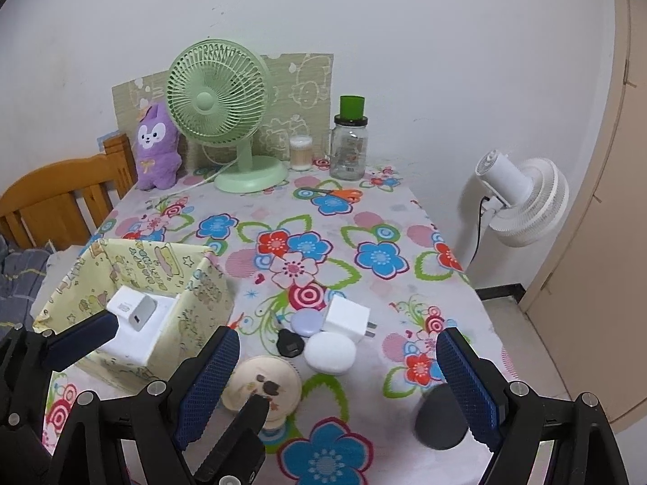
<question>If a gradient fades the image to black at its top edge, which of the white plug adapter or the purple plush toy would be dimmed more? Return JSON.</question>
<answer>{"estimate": "the purple plush toy"}</answer>
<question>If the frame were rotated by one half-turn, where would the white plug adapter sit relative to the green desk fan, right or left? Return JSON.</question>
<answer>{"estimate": "left"}</answer>
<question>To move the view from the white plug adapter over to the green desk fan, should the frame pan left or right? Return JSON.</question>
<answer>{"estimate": "left"}</answer>
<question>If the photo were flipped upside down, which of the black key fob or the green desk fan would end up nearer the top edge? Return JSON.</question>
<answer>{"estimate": "the black key fob"}</answer>
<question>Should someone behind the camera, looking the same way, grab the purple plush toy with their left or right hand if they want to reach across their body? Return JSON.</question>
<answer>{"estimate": "right"}</answer>
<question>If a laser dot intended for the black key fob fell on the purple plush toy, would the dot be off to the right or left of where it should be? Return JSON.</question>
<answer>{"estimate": "left"}</answer>
